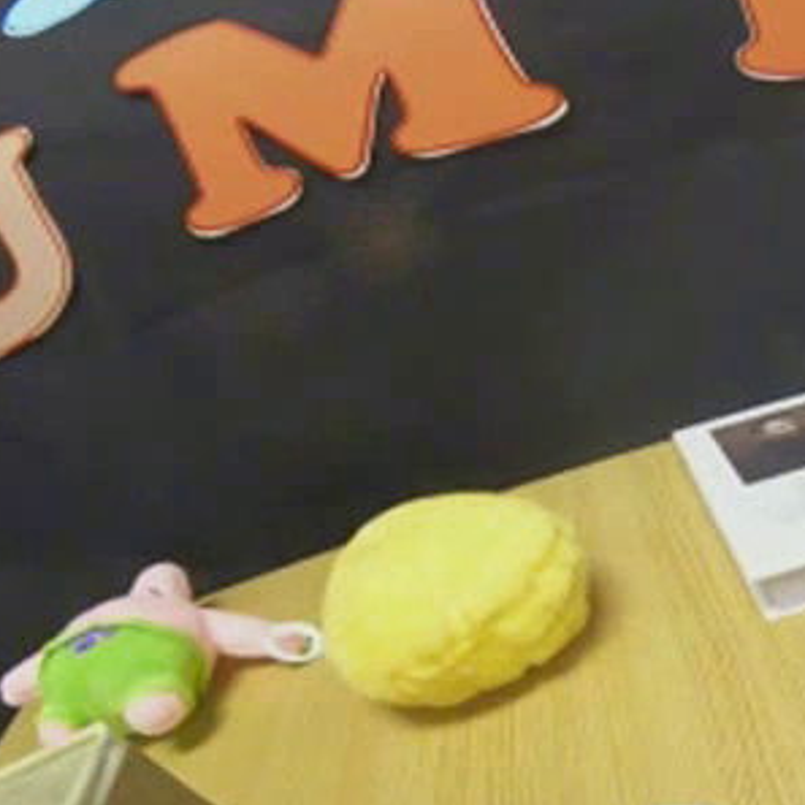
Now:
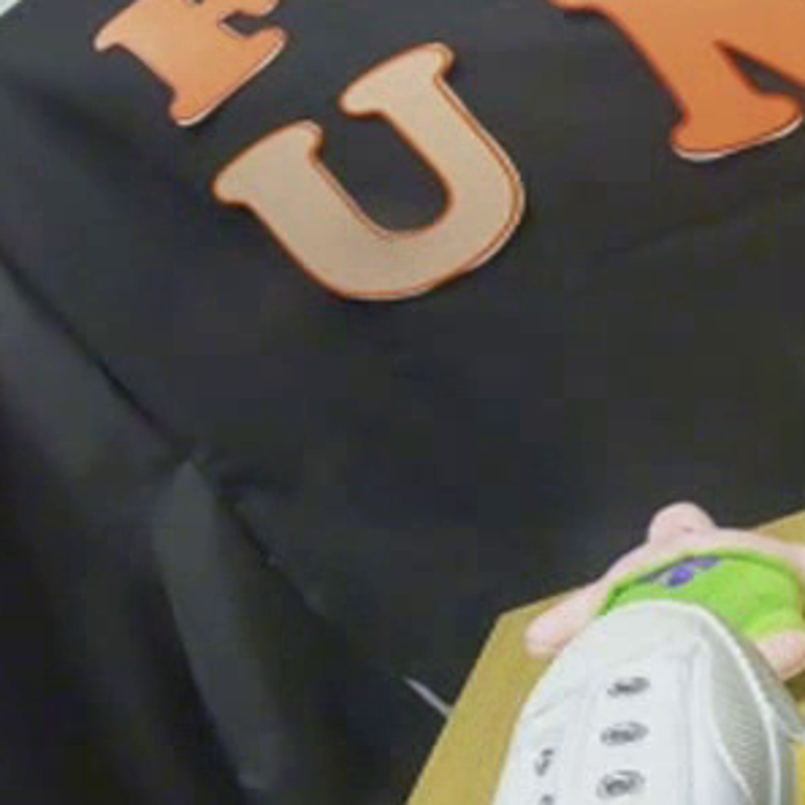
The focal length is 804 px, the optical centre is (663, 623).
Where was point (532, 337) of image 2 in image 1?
[87, 398]
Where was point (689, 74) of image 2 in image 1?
[209, 152]
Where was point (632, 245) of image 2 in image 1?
[172, 309]
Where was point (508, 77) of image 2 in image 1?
[72, 157]
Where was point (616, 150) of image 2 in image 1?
[152, 225]
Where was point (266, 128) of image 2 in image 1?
out of view
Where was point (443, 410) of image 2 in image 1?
[25, 461]
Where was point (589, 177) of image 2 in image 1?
[132, 249]
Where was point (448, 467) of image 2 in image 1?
[33, 511]
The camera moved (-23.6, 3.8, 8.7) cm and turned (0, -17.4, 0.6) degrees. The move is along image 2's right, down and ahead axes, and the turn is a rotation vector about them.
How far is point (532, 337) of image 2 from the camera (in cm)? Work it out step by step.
In image 1: (87, 398)
Lens distortion: too large to triangulate
Depth by eye ≈ 66.9 cm
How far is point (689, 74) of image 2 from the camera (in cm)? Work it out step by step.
In image 1: (209, 152)
Lens distortion: too large to triangulate
Depth by eye ≈ 52.5 cm
